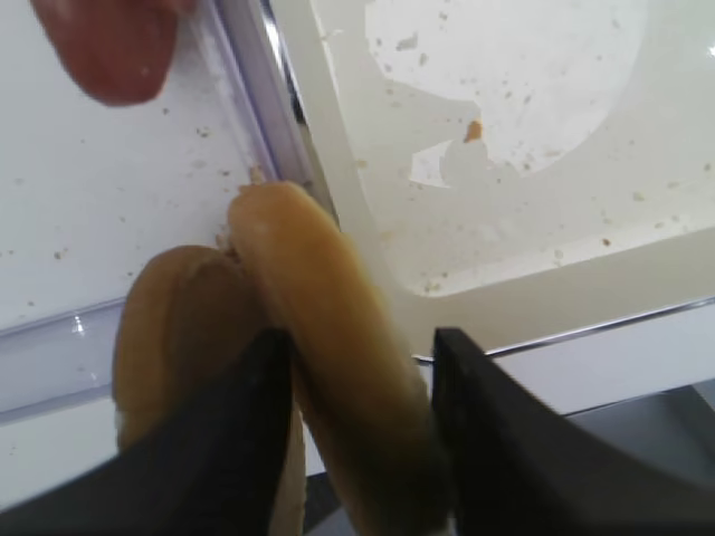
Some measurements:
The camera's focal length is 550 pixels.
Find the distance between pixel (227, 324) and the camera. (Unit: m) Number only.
0.141

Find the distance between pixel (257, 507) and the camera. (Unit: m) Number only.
0.090

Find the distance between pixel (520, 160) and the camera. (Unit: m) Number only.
0.169

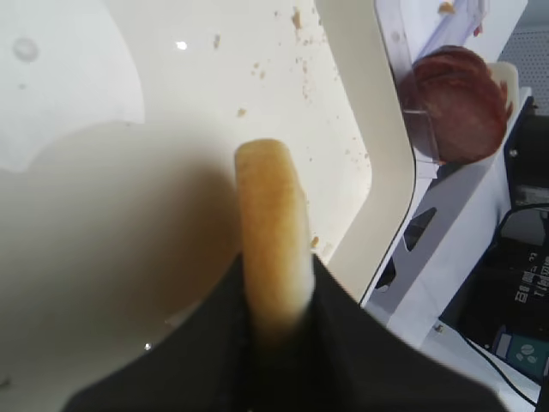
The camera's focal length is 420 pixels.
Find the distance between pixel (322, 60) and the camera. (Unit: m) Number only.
0.203

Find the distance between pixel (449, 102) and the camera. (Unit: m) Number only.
0.222

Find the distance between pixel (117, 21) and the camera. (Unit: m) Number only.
0.126

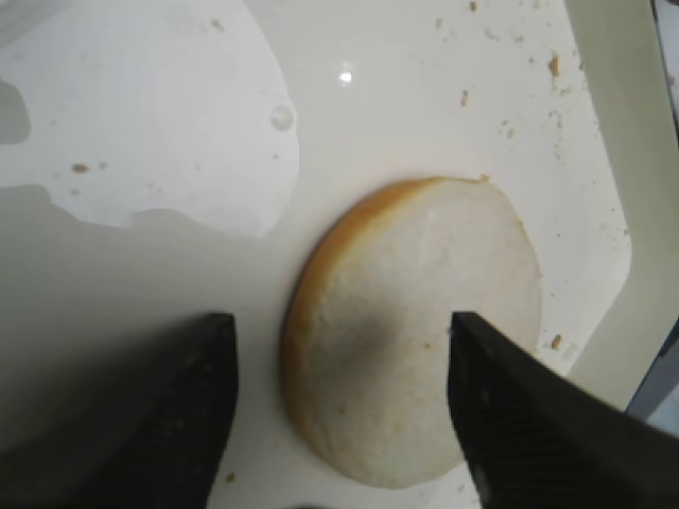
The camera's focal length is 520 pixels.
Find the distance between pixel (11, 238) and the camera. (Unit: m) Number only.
0.096

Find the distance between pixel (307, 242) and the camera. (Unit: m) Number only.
0.134

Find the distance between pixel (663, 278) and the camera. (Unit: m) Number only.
0.236

